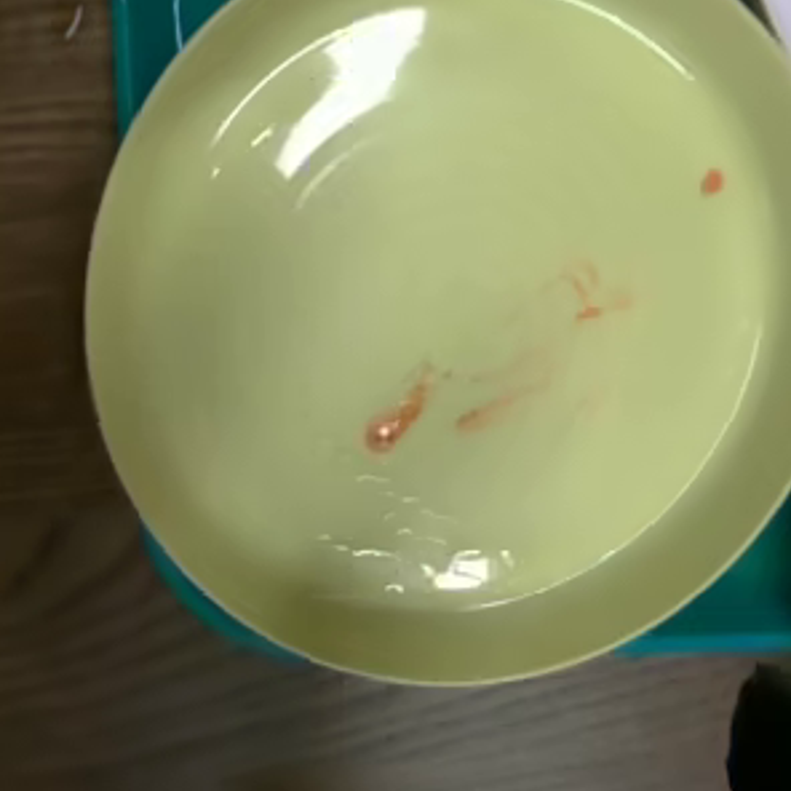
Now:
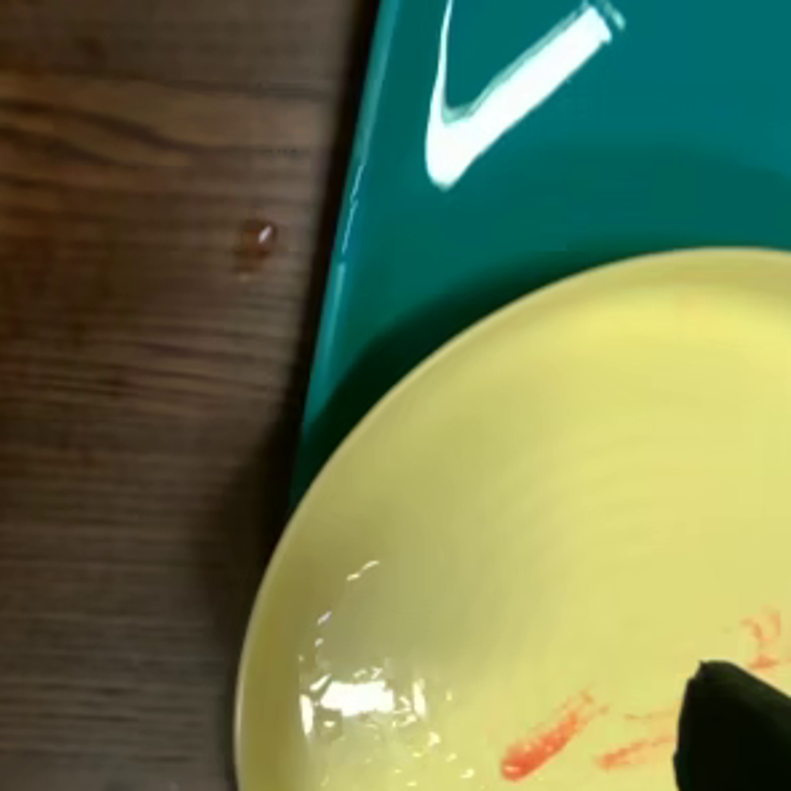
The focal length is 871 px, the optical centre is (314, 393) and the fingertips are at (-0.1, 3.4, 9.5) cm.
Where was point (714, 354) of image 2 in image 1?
[474, 23]
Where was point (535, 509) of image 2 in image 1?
[337, 192]
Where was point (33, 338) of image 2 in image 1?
out of view
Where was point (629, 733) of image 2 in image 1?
[477, 394]
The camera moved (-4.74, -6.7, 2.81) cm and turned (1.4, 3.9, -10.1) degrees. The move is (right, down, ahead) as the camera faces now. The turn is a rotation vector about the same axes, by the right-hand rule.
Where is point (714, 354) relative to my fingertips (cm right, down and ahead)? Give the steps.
In image 1: (474, 23)
Lens distortion: small
Corrected for the turn = (474, 23) rotated by (-1.4, -3.9, 10.1) degrees = (471, 80)
Shift in y = 80 - 354 = -274 px
Pixels from centre = 80 - 393 = -313 px
Depth = (focal length * move down - pixels from centre * move ahead) / shift = (871 * (-6.7) - (-313) * 2.81) / (-274) = (-5835.7 - (-879.53)) / (-274) = -4956.17 / (-274) = 18.1 cm
Right of the camera = (x - centre x) * depth / focal length = (714 - 314) * 18.1 / 871 = 8.3 cm
Down from the camera = (y - centre y) * depth / focal length = (354 - 393) * 18.1 / 871 = -0.8 cm
Offset = (right, down, depth) - fingertips = (8.3, -0.8, 18.1) - (-0.1, 3.4, 9.5) = (8.4, -4.2, 8.6) cm
Between the fingers? no
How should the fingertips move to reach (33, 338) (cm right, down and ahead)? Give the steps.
In image 1: out of view, so can't triangulate
Estimated depth: about 18.7 cm
Right of the camera = (x - centre x) * depth / focal length = (33 - 314) * 18.7 / 871 = -6.0 cm
Down from the camera = (y - centre y) * depth / focal length = (338 - 393) * 18.7 / 871 = -1.2 cm
Offset = (right, down, depth) - fingertips = (-6.0, -1.2, 18.7) - (-0.1, 3.4, 9.5) = (-5.9, -4.6, 9.2) cm
Between the fingers? no
